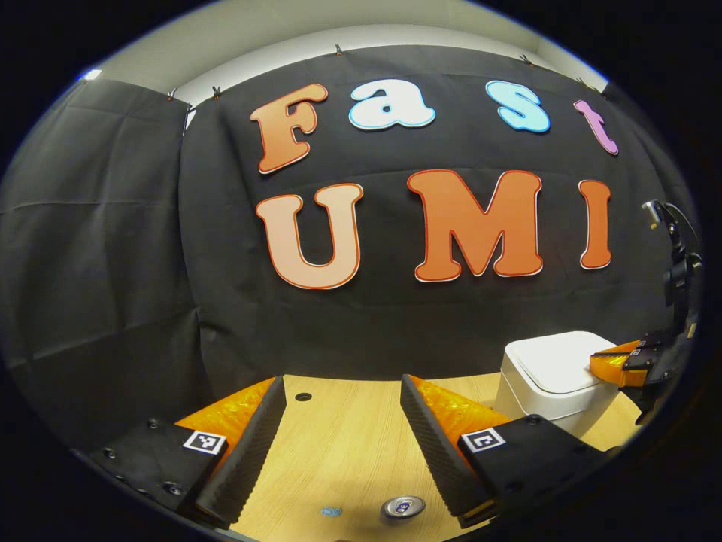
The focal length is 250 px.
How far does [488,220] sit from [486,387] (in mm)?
504

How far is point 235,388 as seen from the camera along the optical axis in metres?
0.663

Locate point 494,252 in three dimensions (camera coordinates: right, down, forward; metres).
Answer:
(0.328, -0.052, 0.525)

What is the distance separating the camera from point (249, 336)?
2.279 feet

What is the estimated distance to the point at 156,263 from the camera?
53.0cm

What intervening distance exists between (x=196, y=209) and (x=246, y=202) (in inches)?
6.69

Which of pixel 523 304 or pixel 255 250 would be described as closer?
pixel 523 304

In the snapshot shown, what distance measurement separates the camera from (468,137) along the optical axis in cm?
48.1

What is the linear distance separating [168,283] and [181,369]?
31.2 centimetres

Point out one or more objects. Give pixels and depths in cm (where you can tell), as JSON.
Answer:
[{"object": "small blue scrap", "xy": [331, 513]}, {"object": "pop can", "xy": [402, 508]}, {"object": "desk", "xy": [341, 444], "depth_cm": 38.7}, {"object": "bin", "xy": [547, 373]}]

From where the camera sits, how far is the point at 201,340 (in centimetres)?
63.7

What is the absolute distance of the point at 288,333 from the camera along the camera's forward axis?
2.305 feet

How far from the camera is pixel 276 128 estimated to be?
0.588 m

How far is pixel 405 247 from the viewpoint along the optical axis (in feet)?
1.875

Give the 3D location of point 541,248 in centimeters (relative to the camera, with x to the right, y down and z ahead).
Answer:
(47.0, -7.0, 49.2)

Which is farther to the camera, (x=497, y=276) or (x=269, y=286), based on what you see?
(x=269, y=286)

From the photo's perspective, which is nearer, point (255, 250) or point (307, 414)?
point (307, 414)

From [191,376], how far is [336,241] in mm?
669
